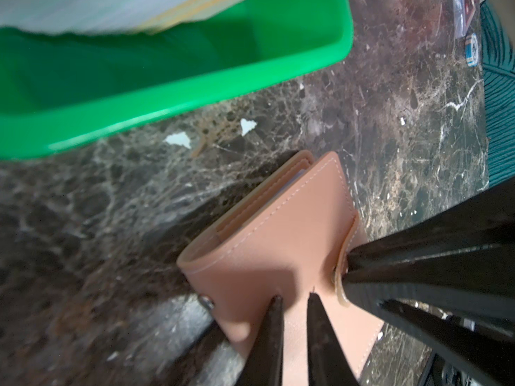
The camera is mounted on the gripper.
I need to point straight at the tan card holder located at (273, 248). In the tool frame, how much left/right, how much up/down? left 0.3 inches, up 0.9 inches
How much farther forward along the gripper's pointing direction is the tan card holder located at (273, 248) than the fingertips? roughly 0.3 inches
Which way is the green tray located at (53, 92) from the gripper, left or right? left
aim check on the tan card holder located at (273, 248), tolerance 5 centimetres yes
